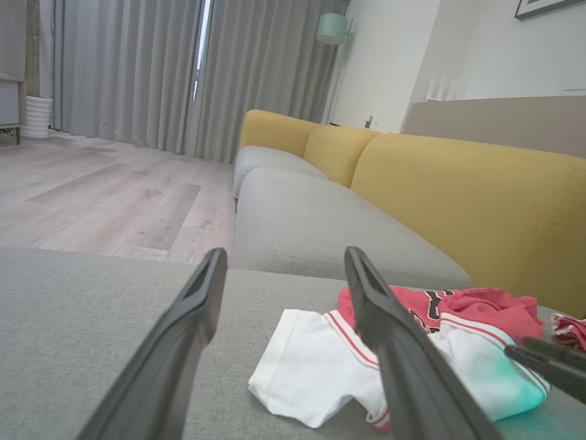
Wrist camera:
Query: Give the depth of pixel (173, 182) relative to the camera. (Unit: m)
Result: 2.19 m
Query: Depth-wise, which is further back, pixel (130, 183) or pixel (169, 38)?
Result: pixel (169, 38)
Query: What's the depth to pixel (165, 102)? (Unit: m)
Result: 3.22 m
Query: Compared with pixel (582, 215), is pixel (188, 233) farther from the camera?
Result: yes
